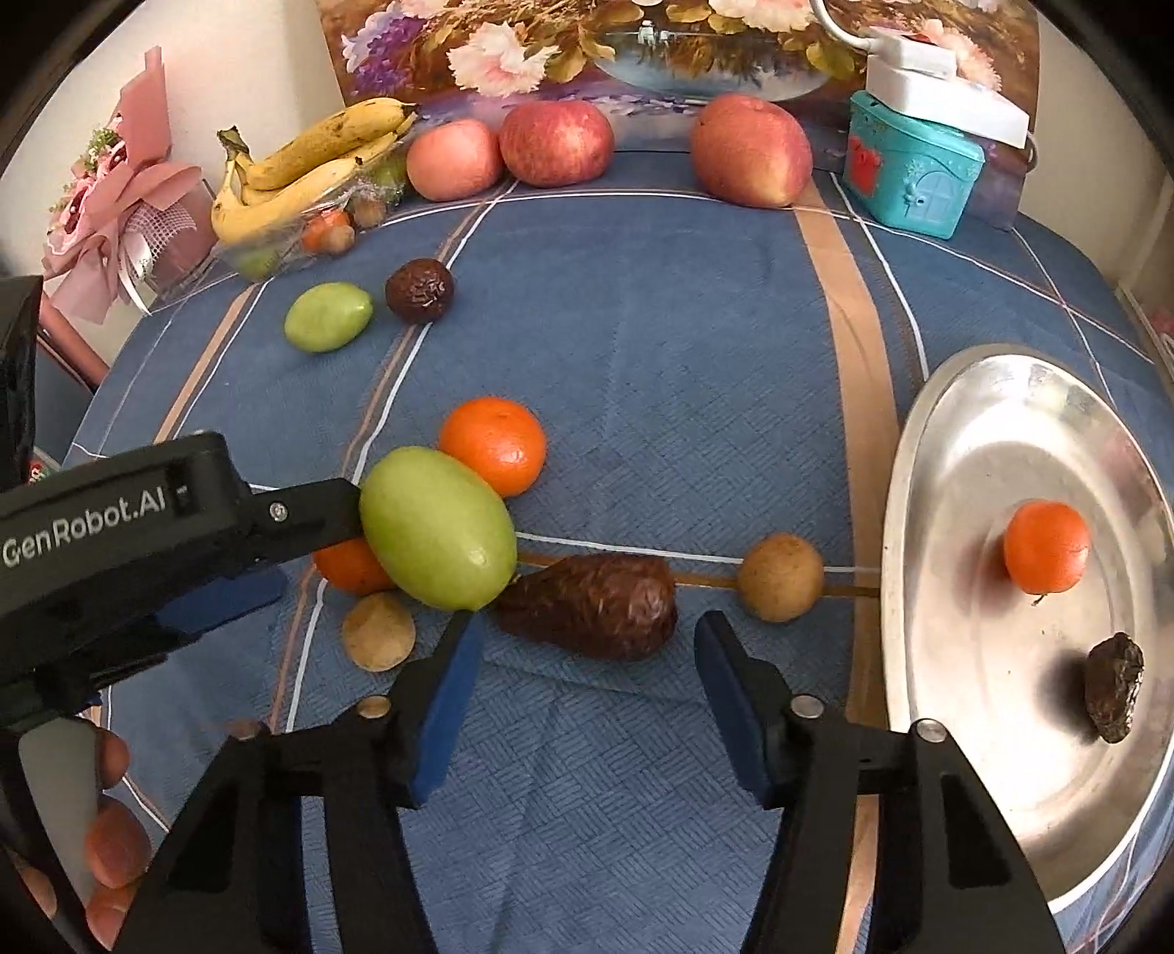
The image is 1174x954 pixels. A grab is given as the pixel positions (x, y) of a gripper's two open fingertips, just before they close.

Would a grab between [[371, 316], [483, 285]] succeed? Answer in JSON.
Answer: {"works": false, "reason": "blocked"}

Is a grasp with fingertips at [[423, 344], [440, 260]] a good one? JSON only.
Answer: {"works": true}

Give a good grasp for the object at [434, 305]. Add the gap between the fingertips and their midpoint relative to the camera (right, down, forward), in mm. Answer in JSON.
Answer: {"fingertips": [[398, 349], [450, 258]], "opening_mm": 69, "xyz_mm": [-81, -104, 202]}

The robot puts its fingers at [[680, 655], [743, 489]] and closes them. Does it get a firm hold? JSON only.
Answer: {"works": false, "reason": "slips"}

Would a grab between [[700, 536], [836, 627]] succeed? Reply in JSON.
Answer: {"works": false, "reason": "blocked"}

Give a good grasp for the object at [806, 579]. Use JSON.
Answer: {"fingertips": [[759, 687], [776, 486]]}

